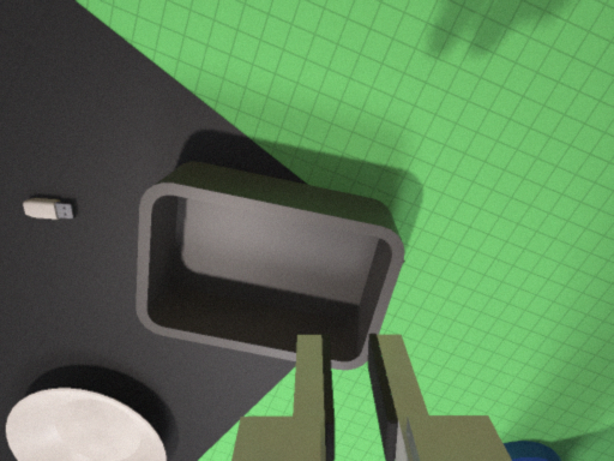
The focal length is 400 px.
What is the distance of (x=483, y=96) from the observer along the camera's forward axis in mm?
272

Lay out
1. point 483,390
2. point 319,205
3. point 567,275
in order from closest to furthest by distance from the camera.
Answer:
1. point 319,205
2. point 567,275
3. point 483,390

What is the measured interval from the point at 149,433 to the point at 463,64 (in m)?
0.422

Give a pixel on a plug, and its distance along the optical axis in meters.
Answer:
(49, 208), 0.309 meters

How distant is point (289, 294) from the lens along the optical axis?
0.337m

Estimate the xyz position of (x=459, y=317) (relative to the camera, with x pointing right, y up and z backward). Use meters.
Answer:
(0.129, -0.074, -0.342)

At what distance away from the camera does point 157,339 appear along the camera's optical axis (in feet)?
1.201

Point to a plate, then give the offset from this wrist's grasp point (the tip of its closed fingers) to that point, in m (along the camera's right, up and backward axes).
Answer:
(79,429), offset (-0.245, -0.165, -0.285)

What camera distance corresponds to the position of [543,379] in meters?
0.363

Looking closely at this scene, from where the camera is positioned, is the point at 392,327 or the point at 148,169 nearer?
the point at 148,169

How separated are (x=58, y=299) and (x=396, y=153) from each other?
0.312 meters

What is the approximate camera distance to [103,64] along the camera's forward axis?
275 mm

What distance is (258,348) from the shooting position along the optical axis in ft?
0.971

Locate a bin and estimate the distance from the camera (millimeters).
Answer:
[264, 263], 326 millimeters

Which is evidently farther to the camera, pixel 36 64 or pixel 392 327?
pixel 392 327

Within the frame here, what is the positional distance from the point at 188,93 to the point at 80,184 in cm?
11.4

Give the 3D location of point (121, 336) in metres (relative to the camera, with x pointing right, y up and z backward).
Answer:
(-0.168, -0.097, -0.367)

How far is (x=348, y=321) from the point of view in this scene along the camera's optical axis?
341mm

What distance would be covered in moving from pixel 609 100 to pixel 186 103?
28.6 cm

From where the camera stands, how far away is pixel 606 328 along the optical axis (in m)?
0.339
